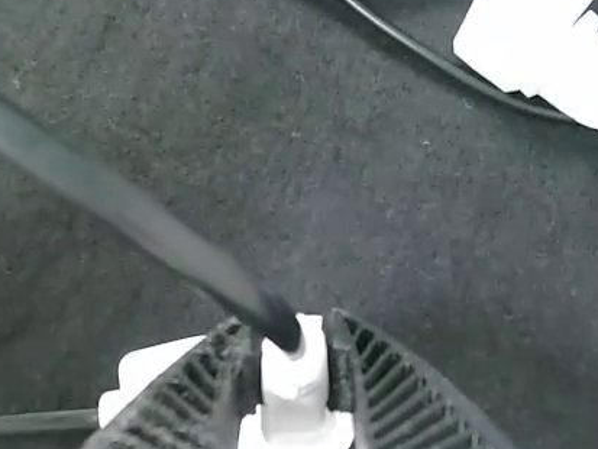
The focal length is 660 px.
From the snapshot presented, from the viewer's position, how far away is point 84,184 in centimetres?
8.4

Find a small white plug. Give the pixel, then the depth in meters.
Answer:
[297, 407], 0.120 meters

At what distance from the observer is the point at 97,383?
0.162m

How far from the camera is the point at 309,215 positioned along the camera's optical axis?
16.5 cm

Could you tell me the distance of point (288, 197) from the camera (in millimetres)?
167

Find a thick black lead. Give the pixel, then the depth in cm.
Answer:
[74,175], 8.3 cm

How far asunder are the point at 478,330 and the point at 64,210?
0.356ft

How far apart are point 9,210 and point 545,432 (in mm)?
143

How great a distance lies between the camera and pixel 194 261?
0.092 meters

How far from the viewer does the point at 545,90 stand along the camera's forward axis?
0.153 m

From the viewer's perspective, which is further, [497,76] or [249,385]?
[497,76]

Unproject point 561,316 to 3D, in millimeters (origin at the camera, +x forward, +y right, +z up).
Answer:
(151, 62, -22)

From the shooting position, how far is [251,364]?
0.385 feet

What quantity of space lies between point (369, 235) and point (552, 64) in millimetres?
57

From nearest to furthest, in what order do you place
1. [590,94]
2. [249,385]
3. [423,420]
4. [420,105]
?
1. [423,420]
2. [249,385]
3. [590,94]
4. [420,105]

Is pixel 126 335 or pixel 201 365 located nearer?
pixel 201 365

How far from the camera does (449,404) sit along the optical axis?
3.90 inches

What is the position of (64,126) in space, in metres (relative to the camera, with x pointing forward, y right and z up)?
(0.179, -0.061, 0.026)
